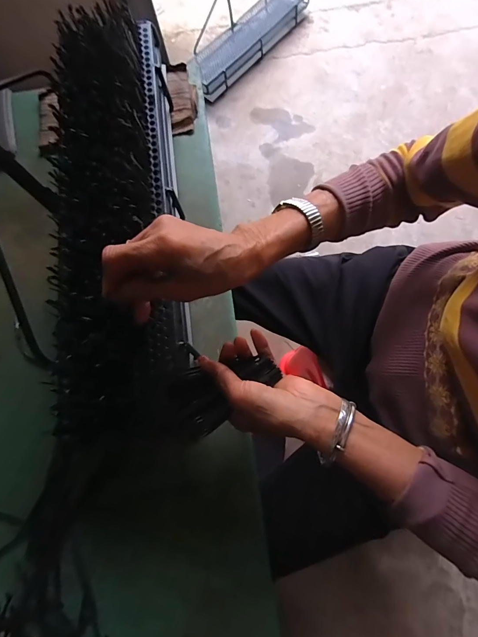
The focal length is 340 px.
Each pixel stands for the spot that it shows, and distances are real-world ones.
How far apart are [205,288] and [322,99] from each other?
1.419 m

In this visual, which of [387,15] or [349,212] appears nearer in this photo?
[349,212]

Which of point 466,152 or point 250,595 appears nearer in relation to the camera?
point 466,152

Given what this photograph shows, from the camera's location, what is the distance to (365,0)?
152.5cm

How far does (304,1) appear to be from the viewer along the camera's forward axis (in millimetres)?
1455

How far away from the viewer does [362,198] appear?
0.340m

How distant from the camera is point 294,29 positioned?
1.456m

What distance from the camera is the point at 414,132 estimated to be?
128.8cm

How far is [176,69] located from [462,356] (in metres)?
0.658

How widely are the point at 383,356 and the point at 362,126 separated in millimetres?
1202

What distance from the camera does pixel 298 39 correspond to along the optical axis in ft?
4.742

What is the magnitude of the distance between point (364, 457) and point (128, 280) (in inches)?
9.84

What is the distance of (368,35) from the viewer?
1.443 meters

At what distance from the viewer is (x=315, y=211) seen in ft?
1.070

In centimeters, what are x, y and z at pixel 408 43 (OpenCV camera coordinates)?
(72.3, -116.8, 140.0)

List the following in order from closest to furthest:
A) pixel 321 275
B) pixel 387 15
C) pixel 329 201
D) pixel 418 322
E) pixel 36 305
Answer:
pixel 329 201 → pixel 418 322 → pixel 36 305 → pixel 321 275 → pixel 387 15

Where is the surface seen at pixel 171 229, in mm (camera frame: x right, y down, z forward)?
(-52, -71, 271)

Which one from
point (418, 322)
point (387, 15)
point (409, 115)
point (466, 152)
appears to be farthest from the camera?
point (387, 15)

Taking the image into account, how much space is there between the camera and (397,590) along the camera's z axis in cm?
87.3

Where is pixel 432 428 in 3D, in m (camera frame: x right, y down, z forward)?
(0.210, 0.118, 0.350)

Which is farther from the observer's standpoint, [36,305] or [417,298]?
[36,305]

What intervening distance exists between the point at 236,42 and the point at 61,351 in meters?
1.597

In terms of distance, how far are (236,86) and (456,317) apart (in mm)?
1462
